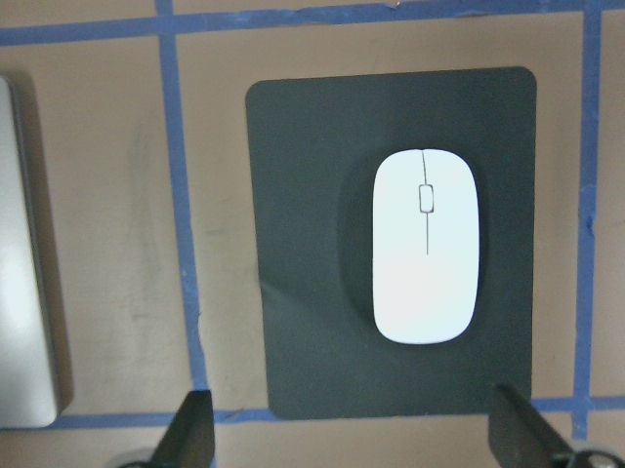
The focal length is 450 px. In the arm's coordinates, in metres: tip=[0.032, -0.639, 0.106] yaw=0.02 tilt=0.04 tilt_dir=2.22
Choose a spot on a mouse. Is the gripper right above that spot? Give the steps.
Mouse: pixel (426, 214)
Going straight down, the gripper lands at: (339, 313)
Error right in the picture: about 0.047 m
Error up in the picture: about 0.061 m
Picture right, in the arm's axes = (cos(yaw), sin(yaw)) = (cos(0.02), sin(0.02)) = (1.000, 0.020)
Picture up, in the arm's axes = (-sin(yaw), cos(yaw)) = (-0.020, 1.000)
Move = error right * picture right + error up * picture up = 0.047 * (1.000, 0.020) + 0.061 * (-0.020, 1.000) = (0.046, 0.062) m
Goal = tip + move = (0.032, -0.639) + (0.046, 0.062) = (0.078, -0.577) m
Length of the move = sqrt(0.046^2 + 0.062^2) = 0.077 m
Lined up (within 0.02 m)? 0.077 >= 0.02, so no
